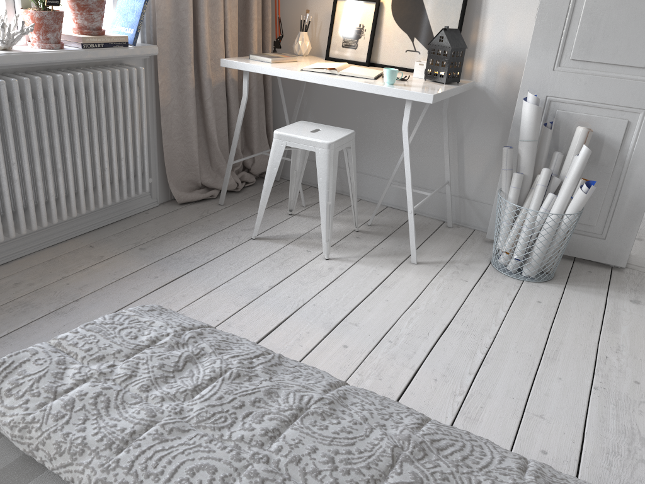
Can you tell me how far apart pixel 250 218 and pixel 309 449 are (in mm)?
2304

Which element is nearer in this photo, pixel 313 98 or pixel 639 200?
pixel 639 200

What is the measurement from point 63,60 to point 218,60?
2.89 ft

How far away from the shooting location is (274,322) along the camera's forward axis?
205 centimetres

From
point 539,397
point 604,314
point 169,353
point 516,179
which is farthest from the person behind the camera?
point 516,179

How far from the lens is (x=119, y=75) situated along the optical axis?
2414 mm

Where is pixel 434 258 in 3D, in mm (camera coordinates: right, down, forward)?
(541, 87, 2687)

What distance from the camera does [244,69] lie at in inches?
105

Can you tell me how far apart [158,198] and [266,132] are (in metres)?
0.77

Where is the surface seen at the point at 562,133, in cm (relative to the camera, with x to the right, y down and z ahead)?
(112, -50, 260)

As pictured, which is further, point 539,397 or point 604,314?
point 604,314

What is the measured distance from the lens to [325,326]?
81.1 inches

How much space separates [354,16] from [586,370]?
2.04 meters

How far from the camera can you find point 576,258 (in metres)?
2.83

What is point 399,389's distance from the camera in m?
1.76

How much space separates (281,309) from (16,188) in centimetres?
111

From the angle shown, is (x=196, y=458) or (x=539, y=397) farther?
(x=539, y=397)

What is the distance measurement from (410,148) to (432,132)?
15 cm

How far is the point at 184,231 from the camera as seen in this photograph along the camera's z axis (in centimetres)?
271

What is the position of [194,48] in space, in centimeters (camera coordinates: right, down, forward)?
(-64, -97, 281)

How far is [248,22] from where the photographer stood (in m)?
3.03

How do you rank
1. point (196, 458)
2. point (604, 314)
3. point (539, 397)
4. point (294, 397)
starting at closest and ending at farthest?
point (196, 458), point (294, 397), point (539, 397), point (604, 314)

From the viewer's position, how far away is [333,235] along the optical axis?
2829mm
